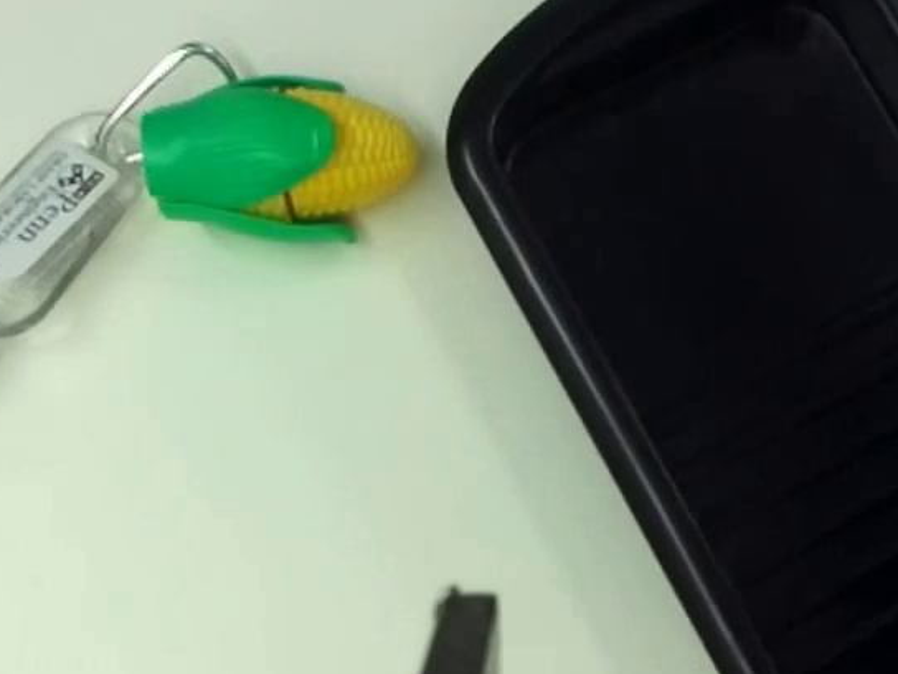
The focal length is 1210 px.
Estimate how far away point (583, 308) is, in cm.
37.0
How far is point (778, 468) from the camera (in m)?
0.367
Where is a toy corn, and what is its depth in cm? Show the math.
Pixel: (278, 156)
Opposite edges: (142, 158), (416, 158)
Span in the image = 416 - 142 = 274 px
Real span ~ 7.6 cm
Depth = focal length * real span / span in the image = 1210 * 7.6 / 274 = 33.6 cm
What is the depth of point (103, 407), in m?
0.366
